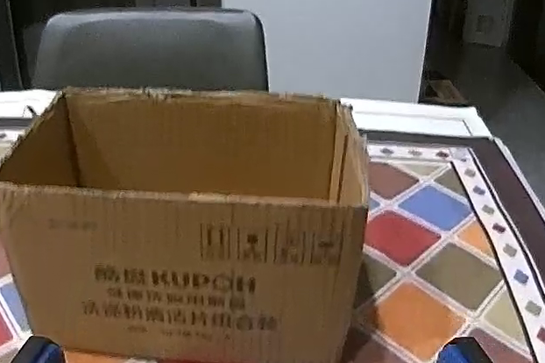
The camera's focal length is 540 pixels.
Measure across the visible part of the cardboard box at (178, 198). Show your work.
True span ≈ 20.4 cm
Endpoints: (167, 359), (186, 93)
Span in the image = √((186 − 167)² + (359 − 93)²) = 267 px
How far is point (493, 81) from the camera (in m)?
2.867
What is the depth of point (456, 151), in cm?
66.2
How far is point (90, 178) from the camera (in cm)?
46.5
